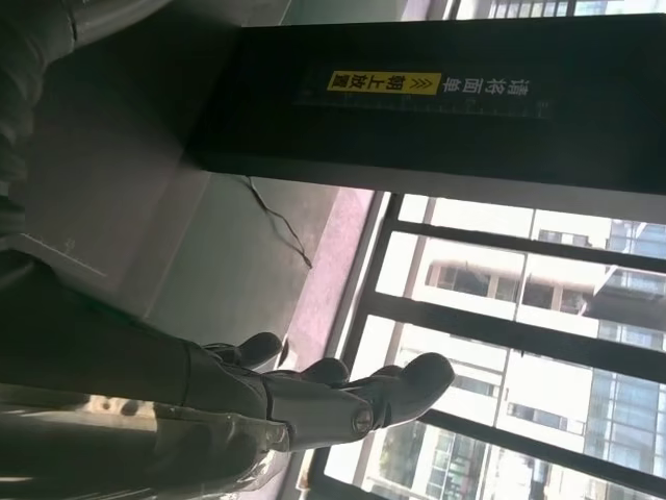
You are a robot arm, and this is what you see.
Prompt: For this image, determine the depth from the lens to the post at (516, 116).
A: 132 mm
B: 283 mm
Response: B

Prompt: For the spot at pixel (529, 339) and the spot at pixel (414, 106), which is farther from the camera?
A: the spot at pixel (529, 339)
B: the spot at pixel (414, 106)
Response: A

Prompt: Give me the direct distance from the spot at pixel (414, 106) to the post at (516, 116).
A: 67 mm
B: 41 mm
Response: A

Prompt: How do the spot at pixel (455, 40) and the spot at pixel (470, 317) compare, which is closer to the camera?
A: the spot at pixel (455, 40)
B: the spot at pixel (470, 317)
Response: A

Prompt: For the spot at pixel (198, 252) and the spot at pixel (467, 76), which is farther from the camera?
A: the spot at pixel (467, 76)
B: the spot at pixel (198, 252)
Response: B

